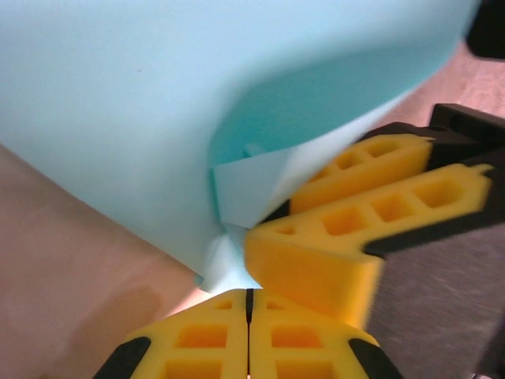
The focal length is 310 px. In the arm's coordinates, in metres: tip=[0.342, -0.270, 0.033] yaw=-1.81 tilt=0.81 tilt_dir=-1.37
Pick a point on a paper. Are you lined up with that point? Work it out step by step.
Paper: pixel (118, 118)
Going straight down, the gripper lands at: (213, 285)
Gap right in the image ≈ -0.030 m
Gap up in the image ≈ 0.055 m
Image right, in the arm's axes = (cos(yaw), sin(yaw)) = (cos(-1.81), sin(-1.81)) = (-0.237, -0.972)
Image up, in the arm's axes = (-sin(yaw), cos(yaw)) = (0.972, -0.237)
Move = gap right · image right + gap up · image up = -0.030 · (-0.237, -0.972) + 0.055 · (0.972, -0.237) = (0.061, 0.016) m
Goal = tip + move = (0.342, -0.270) + (0.061, 0.016) = (0.403, -0.254) m
Distance to move = √(0.061² + 0.016²) = 0.063 m
Lined up (within 0.02 m)? 0.063 ≥ 0.02, so no
